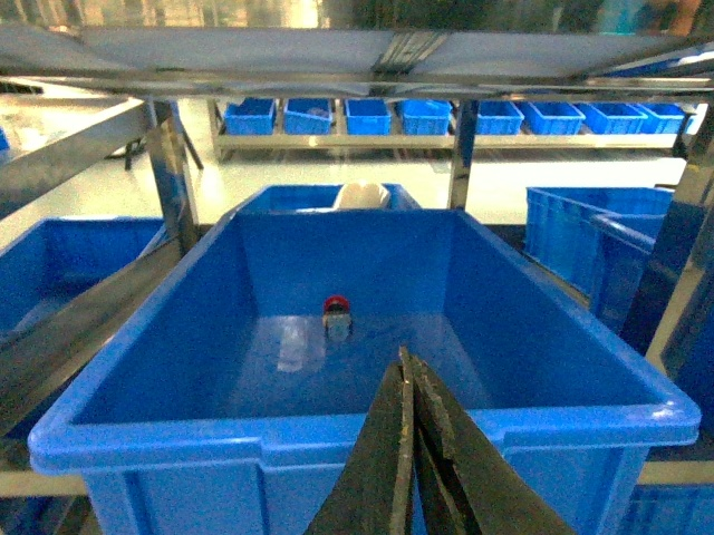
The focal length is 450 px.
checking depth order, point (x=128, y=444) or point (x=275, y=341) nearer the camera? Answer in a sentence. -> Point (x=128, y=444) sits closer.
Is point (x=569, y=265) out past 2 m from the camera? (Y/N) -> N.
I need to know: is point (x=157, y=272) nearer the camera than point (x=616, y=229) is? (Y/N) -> N.
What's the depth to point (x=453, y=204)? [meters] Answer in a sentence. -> Its depth is about 1.061 m.
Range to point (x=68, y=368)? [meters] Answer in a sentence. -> It's roughly 0.620 m from the lens.
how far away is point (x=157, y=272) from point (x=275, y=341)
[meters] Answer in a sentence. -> They're about 0.418 m apart.
